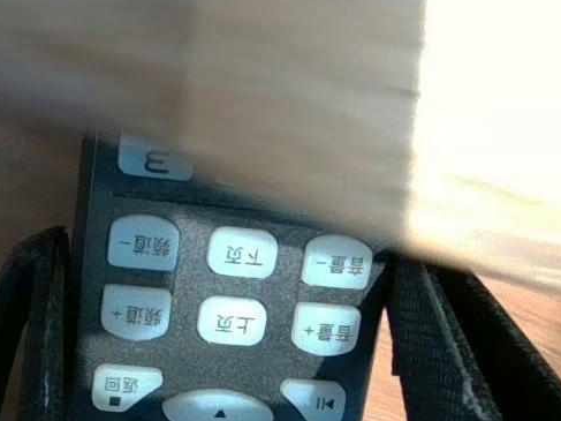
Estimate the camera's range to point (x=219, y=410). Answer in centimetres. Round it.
11 cm
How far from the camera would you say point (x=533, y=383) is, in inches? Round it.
4 in
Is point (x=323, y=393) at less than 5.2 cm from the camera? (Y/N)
N
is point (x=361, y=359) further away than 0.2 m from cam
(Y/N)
N
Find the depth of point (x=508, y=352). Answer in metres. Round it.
0.10 m
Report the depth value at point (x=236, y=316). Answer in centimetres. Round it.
11 cm
